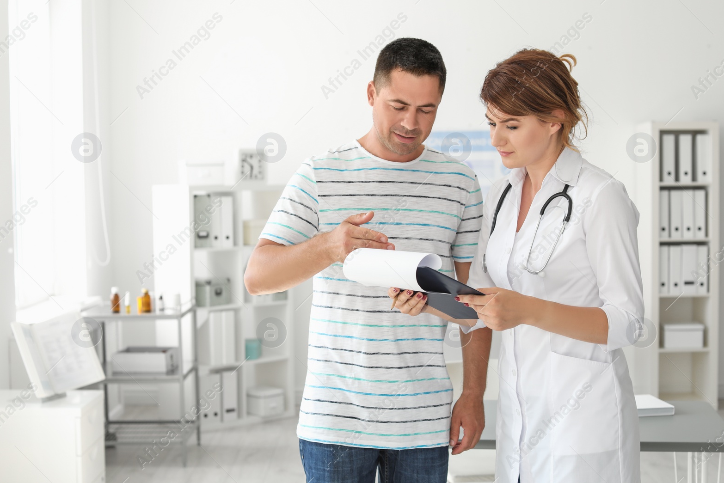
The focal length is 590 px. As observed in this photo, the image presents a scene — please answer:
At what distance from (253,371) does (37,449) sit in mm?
1977

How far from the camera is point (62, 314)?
3.31 metres

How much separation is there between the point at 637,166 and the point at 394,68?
12.3ft

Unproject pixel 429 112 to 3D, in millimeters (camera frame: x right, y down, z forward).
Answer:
(167, -319, 1460)

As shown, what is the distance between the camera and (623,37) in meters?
4.66

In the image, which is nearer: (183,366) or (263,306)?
(183,366)

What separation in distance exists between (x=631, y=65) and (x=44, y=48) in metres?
4.37

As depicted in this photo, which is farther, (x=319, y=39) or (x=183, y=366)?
(x=319, y=39)

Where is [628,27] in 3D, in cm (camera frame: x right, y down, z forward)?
(209, -168, 465)

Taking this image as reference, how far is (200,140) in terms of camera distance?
15.3ft

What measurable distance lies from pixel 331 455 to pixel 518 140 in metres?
0.86

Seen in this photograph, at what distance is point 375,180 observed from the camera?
4.84 feet

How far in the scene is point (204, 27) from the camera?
462 centimetres

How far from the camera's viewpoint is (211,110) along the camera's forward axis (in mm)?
4655

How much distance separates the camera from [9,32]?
378 centimetres

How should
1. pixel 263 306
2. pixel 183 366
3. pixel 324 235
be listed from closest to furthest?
1. pixel 324 235
2. pixel 183 366
3. pixel 263 306

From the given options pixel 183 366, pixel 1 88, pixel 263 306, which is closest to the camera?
pixel 1 88

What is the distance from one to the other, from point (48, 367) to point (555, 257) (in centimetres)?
270

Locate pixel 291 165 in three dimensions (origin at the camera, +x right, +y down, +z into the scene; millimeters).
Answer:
(-554, -592, 4630)

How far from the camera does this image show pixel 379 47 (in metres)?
4.61

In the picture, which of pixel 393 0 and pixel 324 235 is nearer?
pixel 324 235

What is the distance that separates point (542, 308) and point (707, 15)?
4577 millimetres

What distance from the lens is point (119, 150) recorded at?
4.65 metres
